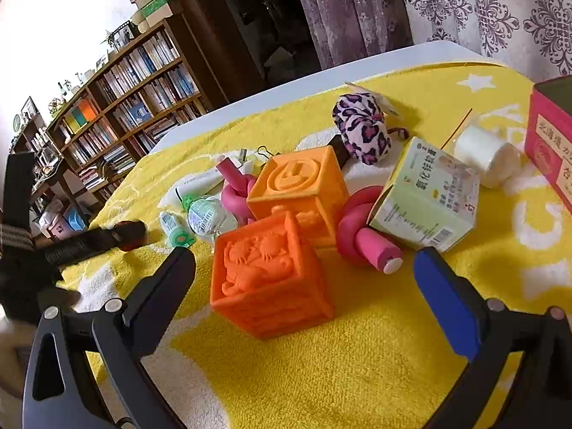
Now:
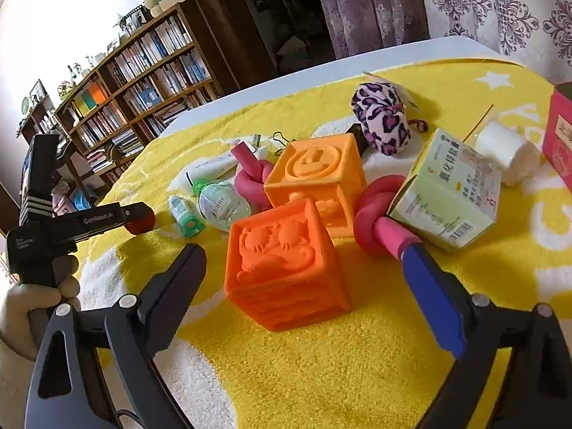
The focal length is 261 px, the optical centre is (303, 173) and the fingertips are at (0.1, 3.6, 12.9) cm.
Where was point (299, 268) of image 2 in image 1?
[281, 279]
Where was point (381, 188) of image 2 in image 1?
[361, 198]
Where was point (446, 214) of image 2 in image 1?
[425, 221]
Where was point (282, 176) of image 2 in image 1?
[264, 190]
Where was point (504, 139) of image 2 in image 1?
[484, 142]
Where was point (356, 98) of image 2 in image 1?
[336, 109]
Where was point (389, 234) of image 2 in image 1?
[369, 243]
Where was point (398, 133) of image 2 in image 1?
[378, 142]
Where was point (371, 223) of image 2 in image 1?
[352, 232]
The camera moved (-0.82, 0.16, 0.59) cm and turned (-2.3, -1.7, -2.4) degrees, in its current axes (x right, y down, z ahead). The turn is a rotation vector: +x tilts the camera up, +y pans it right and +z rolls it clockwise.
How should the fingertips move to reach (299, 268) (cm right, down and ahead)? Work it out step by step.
Same point in image 1: (281, 279)
Lens distortion: too large to triangulate
Depth ≈ 11.1 cm
Right of the camera ≈ -0.2 cm
Down from the camera ≈ 4.2 cm
Offset = (right, down, depth) − fingertips = (-0.2, 4.2, 11.1) − (0.1, 3.6, 12.9) = (-0.3, 0.6, -1.8) cm
Would the fingertips close on that exact spot? yes
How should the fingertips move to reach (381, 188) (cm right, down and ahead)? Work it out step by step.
Same point in image 1: (361, 198)
Lens distortion: too large to triangulate
Depth ≈ 17.5 cm
Right of the camera ≈ 5.4 cm
Down from the camera ≈ 1.0 cm
Offset = (right, down, depth) − fingertips = (5.4, 1.0, 17.5) − (0.1, 3.6, 12.9) = (5.3, -2.6, 4.6) cm
Would the fingertips close on that exact spot? no
